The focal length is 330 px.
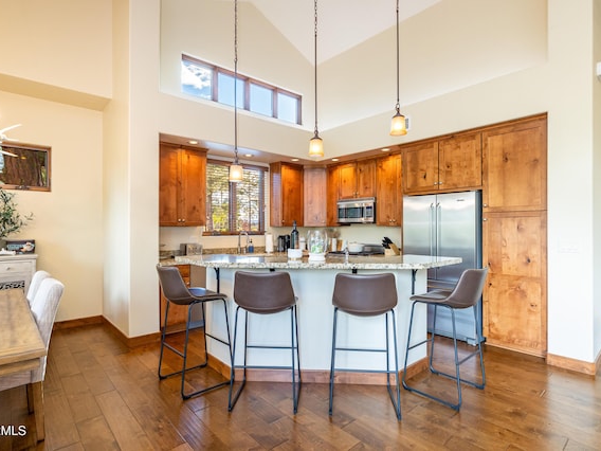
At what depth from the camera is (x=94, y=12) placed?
4202 mm

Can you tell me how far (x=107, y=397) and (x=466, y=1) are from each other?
595 cm

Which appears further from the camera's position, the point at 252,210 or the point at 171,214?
the point at 252,210

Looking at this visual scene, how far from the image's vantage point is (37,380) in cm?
200

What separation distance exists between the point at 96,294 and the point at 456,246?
4.82 m

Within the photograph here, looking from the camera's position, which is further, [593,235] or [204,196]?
[204,196]

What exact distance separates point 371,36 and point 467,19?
4.95ft

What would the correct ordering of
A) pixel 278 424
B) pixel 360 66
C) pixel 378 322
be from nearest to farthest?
pixel 278 424 → pixel 378 322 → pixel 360 66

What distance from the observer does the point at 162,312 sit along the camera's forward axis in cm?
408

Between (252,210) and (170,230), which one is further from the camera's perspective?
(252,210)

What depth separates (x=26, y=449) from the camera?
1922 mm

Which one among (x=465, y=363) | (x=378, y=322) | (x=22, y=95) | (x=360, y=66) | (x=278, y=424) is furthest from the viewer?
(x=360, y=66)

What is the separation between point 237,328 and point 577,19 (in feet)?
13.8

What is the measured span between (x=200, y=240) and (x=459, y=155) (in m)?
3.78

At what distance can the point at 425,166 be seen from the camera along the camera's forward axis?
427 centimetres

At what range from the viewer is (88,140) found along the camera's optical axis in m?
4.48

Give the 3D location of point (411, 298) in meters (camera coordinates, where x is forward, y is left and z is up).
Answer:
(2.69, -0.89, -0.59)

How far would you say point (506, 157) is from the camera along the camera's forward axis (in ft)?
11.7

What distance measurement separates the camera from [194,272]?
4.44 m

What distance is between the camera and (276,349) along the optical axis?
112 inches

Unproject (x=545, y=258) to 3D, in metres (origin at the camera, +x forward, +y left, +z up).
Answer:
(3.34, -2.43, -0.33)

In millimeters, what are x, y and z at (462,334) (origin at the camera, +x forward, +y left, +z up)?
(3858, -1874, -1254)

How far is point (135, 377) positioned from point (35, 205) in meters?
2.75
